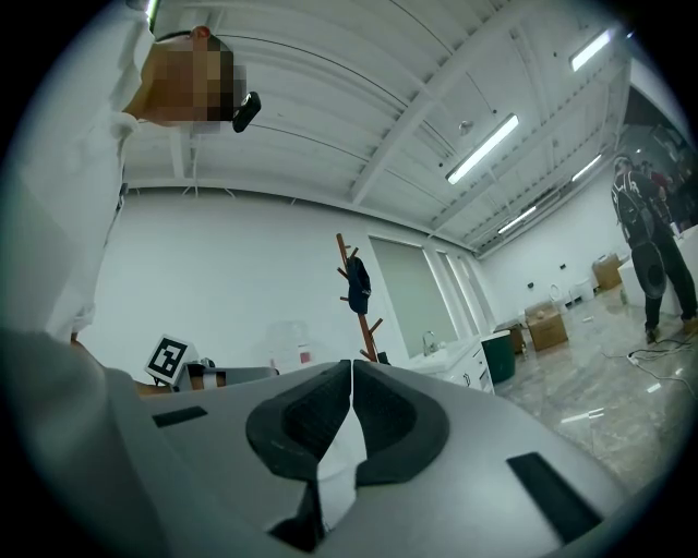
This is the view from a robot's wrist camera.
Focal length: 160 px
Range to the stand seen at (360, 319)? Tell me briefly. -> Measured from the camera, the stand seen at (360, 319) is 75.9 cm away.
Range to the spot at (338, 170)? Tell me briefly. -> Measured from the camera, the spot at (338, 170) is 169.7 cm away.
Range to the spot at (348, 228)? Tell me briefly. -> Measured from the camera, the spot at (348, 228) is 201.5 cm away.
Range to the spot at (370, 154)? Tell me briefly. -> Measured from the camera, the spot at (370, 154) is 158.2 cm away.
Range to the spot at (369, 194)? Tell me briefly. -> Measured from the camera, the spot at (369, 194) is 212.5 cm away.
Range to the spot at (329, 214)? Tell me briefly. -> Measured from the camera, the spot at (329, 214) is 197.0 cm away.
